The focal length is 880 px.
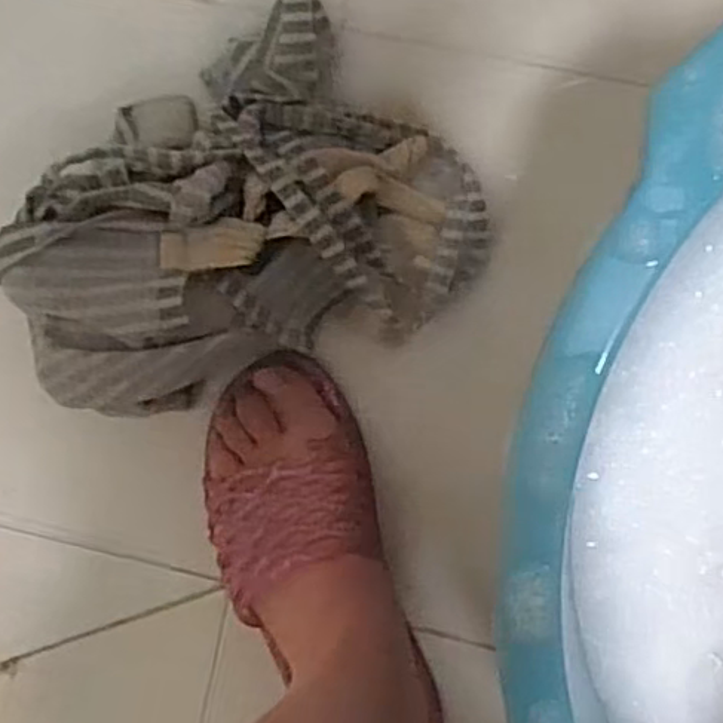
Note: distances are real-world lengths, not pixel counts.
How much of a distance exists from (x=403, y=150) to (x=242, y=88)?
8.4 centimetres

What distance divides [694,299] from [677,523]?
90 mm

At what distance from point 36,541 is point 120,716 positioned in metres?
0.108

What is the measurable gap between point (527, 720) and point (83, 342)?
25.2cm

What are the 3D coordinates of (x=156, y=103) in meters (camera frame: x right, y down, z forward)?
(-0.100, -0.127, 0.440)

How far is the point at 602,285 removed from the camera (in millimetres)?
251

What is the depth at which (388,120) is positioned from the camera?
43.4 cm

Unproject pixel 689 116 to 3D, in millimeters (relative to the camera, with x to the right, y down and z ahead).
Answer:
(91, -68, 239)

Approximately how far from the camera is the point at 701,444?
33.5 centimetres

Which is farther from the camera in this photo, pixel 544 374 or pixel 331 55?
pixel 331 55

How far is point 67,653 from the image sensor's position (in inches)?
19.98

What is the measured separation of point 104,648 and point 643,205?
1.309 ft

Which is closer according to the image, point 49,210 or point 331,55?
point 49,210

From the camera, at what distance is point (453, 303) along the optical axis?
452 millimetres

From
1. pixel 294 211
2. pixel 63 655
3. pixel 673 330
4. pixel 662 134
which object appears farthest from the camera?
pixel 63 655

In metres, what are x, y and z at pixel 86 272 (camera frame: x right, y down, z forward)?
(-0.122, -0.040, 0.400)

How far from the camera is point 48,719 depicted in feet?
1.670

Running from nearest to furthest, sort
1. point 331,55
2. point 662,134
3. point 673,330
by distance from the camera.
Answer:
point 662,134
point 673,330
point 331,55

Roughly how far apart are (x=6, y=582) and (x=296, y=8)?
0.346m

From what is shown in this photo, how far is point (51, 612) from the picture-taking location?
51.0 cm

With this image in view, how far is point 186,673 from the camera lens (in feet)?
1.623

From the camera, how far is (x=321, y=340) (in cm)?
44.9

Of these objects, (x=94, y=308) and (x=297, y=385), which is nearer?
(x=94, y=308)
